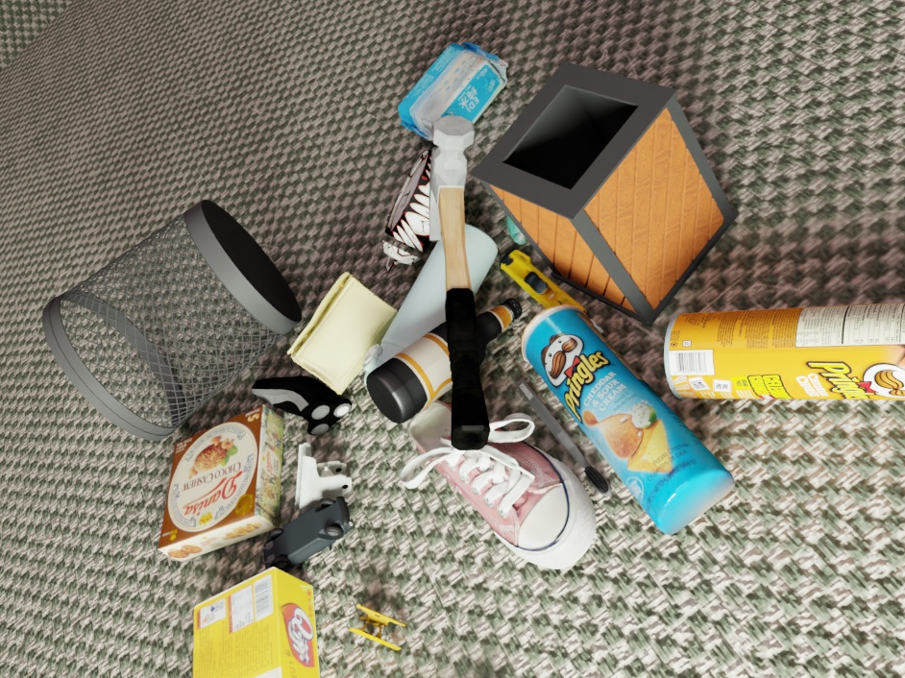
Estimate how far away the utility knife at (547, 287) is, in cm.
91.5
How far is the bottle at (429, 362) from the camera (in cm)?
88.6
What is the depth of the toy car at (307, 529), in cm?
90.9
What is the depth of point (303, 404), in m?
0.99
